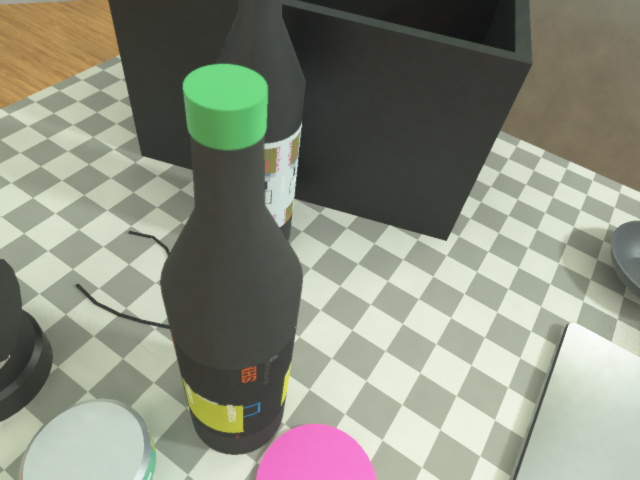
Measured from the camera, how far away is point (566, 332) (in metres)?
0.47

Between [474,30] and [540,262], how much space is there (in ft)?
1.00

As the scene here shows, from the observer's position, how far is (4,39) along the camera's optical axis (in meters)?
2.09

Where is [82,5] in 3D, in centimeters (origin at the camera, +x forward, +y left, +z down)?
(236.1, 117.2, -115.7)

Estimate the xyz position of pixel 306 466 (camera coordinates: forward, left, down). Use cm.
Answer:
(37.1, 1.0, 17.6)

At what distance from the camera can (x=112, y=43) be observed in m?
2.17

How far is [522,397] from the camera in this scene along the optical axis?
0.43m

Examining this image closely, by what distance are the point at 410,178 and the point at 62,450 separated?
383 mm

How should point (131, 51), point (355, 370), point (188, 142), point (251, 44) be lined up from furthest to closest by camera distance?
point (188, 142), point (131, 51), point (355, 370), point (251, 44)

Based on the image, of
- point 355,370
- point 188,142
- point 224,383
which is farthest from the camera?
point 188,142

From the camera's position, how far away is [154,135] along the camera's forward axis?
21.82 inches

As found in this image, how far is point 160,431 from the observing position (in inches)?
14.95

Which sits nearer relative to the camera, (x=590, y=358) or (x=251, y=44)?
(x=251, y=44)

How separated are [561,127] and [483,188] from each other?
1.548 ft

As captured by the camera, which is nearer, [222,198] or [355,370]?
[222,198]

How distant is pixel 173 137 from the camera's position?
0.55m

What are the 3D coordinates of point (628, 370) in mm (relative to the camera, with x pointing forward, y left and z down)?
(451, -291, 123)

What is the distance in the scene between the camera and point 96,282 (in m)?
0.46

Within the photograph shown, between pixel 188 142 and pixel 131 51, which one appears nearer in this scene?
pixel 131 51

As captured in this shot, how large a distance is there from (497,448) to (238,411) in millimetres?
231

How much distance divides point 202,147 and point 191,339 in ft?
0.36

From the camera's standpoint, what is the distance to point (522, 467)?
0.38m

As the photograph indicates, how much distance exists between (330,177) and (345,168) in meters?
0.02
